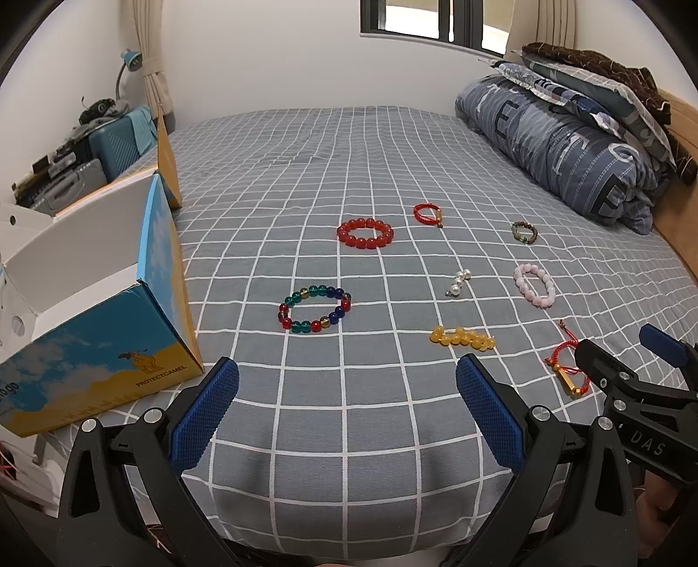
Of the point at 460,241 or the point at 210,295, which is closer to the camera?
the point at 210,295

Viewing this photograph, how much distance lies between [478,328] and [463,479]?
15.2 centimetres

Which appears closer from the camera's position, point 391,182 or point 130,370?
point 130,370

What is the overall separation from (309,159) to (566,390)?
0.708 m

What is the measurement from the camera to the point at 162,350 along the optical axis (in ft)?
0.544

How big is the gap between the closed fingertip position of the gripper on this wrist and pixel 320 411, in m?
0.080

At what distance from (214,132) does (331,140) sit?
54.8 cm

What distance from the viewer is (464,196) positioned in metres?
0.489

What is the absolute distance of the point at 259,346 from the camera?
23.0cm

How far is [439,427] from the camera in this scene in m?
0.168

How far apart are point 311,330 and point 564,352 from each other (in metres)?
0.273

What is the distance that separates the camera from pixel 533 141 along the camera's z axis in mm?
566

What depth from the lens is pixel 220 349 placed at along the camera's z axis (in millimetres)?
226

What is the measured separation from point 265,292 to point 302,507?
8.31 inches

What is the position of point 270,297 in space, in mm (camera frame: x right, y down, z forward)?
(-80, 11, 273)

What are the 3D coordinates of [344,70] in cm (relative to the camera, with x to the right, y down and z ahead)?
(-1.4, -96.3, 90.9)

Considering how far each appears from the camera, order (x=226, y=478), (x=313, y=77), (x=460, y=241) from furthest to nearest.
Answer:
(x=313, y=77) > (x=460, y=241) > (x=226, y=478)

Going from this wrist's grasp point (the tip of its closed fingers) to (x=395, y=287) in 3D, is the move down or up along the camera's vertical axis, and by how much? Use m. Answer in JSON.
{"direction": "up", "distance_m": 0.034}

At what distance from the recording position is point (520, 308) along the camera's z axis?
0.867 ft

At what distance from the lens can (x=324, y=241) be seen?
1.132ft

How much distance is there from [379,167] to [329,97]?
2.333 ft

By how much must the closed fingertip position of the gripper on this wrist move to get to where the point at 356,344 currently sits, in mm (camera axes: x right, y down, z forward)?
(8, 16, 102)

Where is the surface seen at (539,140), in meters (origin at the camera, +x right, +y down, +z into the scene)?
(0.559, -0.425, 0.543)

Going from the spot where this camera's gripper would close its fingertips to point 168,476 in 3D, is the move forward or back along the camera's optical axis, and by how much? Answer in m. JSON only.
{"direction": "back", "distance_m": 0.090}

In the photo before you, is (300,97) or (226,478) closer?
(226,478)

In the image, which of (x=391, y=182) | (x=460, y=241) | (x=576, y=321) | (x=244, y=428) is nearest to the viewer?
(x=244, y=428)

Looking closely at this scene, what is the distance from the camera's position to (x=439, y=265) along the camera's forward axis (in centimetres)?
31.3
